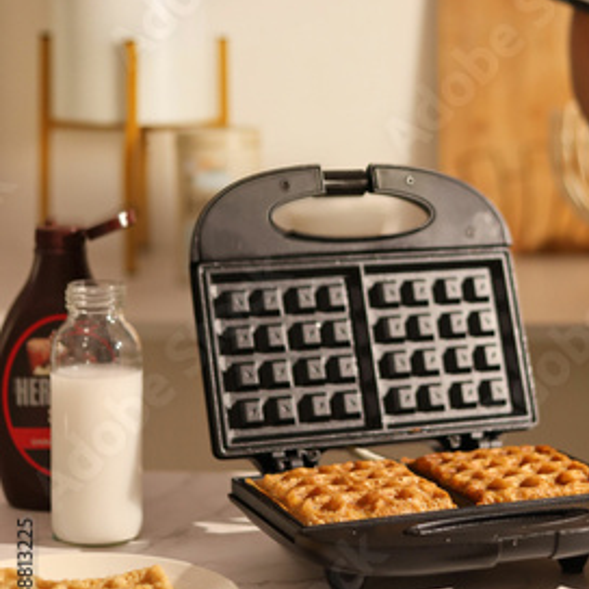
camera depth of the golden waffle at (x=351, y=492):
1.43 meters
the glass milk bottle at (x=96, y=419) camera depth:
1.47 meters
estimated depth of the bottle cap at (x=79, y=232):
1.55 meters
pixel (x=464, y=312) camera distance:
1.62 meters
